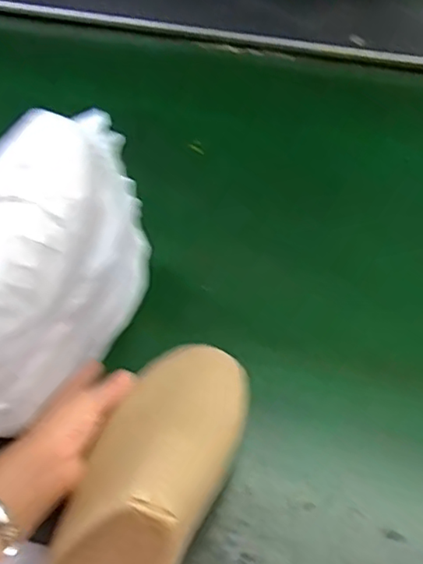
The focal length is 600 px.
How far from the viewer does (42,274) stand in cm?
37.9

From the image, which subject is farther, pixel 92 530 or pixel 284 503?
pixel 284 503

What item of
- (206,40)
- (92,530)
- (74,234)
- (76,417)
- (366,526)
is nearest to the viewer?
(92,530)

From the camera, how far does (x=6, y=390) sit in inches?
15.08

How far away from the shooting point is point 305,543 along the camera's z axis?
1.579ft

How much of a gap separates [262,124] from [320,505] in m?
0.707

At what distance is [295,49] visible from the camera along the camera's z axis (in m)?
0.975

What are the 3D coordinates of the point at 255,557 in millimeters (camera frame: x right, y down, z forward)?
(35, 224, 485)

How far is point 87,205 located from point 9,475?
7.59 inches

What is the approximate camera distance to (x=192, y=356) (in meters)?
0.511

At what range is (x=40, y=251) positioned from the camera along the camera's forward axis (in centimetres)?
37.7

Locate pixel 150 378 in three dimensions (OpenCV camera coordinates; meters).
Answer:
(-0.051, 0.081, 0.503)

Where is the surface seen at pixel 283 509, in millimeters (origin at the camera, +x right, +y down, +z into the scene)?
(60, 189, 500)

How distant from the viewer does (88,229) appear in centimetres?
41.4

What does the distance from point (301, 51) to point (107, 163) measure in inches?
25.02

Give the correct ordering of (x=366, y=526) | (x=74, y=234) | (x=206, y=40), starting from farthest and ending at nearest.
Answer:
(x=206, y=40)
(x=366, y=526)
(x=74, y=234)

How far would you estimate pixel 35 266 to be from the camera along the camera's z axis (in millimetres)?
375

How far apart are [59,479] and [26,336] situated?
11.6cm

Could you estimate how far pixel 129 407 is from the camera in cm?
47.5

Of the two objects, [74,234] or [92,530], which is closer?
[92,530]

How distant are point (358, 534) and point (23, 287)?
329 mm

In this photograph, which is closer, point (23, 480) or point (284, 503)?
point (23, 480)

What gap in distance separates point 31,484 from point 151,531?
0.111 metres
